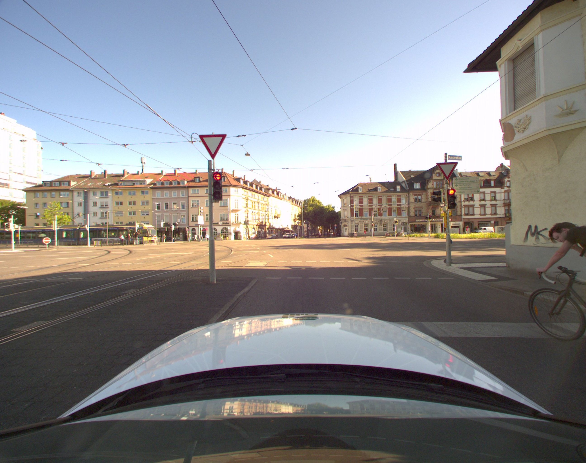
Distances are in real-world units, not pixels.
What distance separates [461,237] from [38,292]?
3566cm

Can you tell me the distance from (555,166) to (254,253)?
45.4 ft

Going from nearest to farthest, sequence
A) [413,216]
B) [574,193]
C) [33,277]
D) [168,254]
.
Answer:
[574,193], [33,277], [168,254], [413,216]

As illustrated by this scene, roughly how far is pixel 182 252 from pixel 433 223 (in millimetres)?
60413

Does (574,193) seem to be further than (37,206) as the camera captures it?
No

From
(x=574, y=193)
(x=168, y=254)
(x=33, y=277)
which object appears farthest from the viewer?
(x=168, y=254)

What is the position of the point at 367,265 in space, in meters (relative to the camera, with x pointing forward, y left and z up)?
(9.42, -3.01, -1.48)

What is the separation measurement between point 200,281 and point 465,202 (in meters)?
69.2

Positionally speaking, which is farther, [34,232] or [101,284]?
[34,232]

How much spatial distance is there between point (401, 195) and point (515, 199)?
178ft

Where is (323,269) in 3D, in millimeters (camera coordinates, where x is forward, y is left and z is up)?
(8530, -1031, -1511)

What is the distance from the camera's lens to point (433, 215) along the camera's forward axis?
182ft

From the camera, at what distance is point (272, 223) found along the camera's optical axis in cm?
7885

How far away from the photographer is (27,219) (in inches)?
2321

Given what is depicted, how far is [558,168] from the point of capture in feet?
20.2

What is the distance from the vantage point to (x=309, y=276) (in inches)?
287

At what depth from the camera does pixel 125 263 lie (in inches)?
429

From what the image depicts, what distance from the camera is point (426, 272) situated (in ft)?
25.7

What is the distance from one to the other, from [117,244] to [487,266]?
37061 mm

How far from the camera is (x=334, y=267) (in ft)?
29.4

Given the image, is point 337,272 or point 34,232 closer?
point 337,272

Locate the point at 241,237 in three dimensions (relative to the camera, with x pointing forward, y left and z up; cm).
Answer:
(5885, 1498, -182)

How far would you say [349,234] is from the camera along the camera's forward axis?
188 feet
